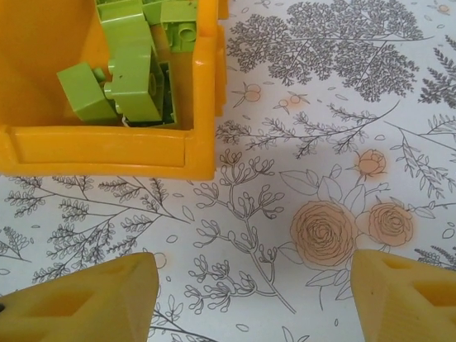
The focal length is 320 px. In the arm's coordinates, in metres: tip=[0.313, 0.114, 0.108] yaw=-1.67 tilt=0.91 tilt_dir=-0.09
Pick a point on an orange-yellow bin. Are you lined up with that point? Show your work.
Orange-yellow bin: at (42, 26)
Spot straight below the gripper: (256, 285)
Gap right in the image ≈ -0.129 m
Gap up in the image ≈ 0.146 m
Image right, in the arm's axes = (cos(yaw), sin(yaw)) = (cos(-1.67), sin(-1.67)) = (-0.099, -0.995)
Image up, in the arm's axes = (-sin(yaw), cos(yaw)) = (0.995, -0.099)
Move = gap right * image right + gap up * image up = -0.129 * (-0.099, -0.995) + 0.146 * (0.995, -0.099) = (0.158, 0.114) m
New position = tip + move = (0.313, 0.114) + (0.158, 0.114) = (0.471, 0.228) m
Length of the move = sqrt(0.158^2 + 0.114^2) = 0.195 m
Lined up (within 0.02 m)? 0.195 >= 0.02, so no
